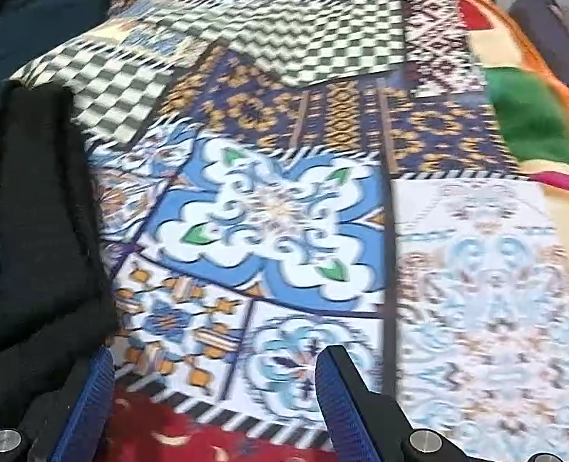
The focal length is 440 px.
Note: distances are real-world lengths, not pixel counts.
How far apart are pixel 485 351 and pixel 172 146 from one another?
0.229 metres

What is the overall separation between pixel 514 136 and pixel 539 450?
0.824 feet

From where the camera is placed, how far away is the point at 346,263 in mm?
234

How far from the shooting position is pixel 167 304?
0.639 feet

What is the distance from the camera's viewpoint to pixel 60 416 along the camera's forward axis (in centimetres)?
7.7

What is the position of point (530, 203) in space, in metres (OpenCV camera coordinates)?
(0.147, -0.017, 0.233)

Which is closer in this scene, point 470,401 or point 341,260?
point 470,401

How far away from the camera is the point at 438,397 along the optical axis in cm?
16.9

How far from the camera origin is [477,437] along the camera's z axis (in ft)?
0.496

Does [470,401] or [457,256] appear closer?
[470,401]

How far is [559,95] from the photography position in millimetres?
336

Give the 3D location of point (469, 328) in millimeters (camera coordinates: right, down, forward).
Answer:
(89, 44, 193)

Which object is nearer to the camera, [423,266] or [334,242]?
[423,266]

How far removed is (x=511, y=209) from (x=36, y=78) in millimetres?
351

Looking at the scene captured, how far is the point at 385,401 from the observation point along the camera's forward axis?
0.298 ft

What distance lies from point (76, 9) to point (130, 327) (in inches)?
18.74

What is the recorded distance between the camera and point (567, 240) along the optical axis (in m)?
0.214

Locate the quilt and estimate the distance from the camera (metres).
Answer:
(282, 219), 0.257 metres
